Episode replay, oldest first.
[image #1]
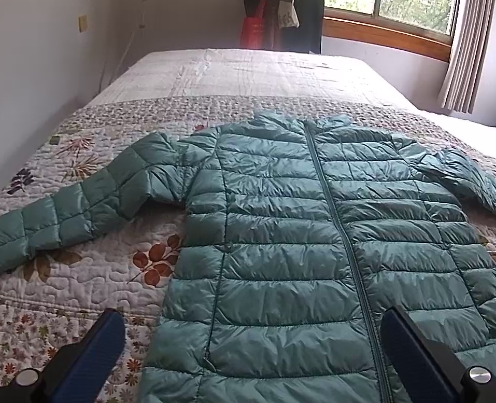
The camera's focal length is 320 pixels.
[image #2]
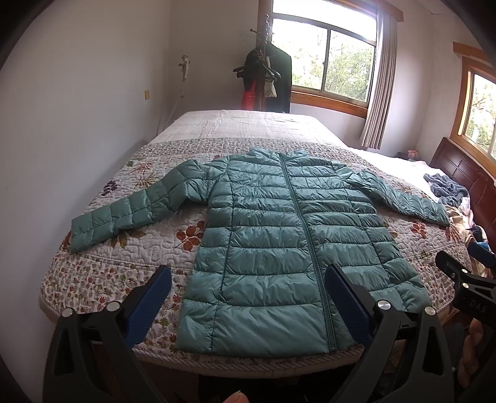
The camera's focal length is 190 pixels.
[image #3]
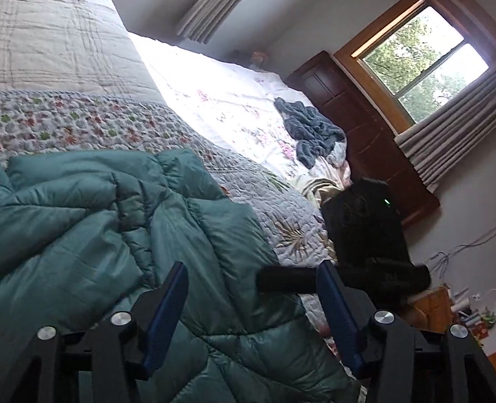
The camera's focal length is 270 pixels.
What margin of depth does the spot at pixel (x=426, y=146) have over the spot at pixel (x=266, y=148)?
That's about 17.4 in.
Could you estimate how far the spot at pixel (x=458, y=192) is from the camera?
About 72.8 in from the camera.
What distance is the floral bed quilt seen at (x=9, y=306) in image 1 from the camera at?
About 11.4 in from the camera.
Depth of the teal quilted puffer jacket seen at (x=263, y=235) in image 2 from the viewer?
Estimated at 14.3 in.
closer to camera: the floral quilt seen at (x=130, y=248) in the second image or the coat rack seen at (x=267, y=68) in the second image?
It's the floral quilt.
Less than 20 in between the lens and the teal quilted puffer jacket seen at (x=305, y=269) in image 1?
Yes.
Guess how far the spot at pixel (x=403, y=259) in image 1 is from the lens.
Somewhere near 14.0 in.
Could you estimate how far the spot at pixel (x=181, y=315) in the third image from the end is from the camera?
Its depth is about 11.7 in.
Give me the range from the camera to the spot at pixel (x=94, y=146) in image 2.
Close to 32.5 in.
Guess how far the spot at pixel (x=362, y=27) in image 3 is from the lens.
81.5 in or so.
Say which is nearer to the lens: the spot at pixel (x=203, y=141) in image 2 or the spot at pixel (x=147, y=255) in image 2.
Should be the spot at pixel (x=147, y=255) in image 2.
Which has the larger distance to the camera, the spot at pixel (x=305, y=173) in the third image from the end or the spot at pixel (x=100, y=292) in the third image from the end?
The spot at pixel (x=305, y=173) in the third image from the end, by depth.
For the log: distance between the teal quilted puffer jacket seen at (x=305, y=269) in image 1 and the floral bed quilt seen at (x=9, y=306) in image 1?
Estimated: 14.4 in.
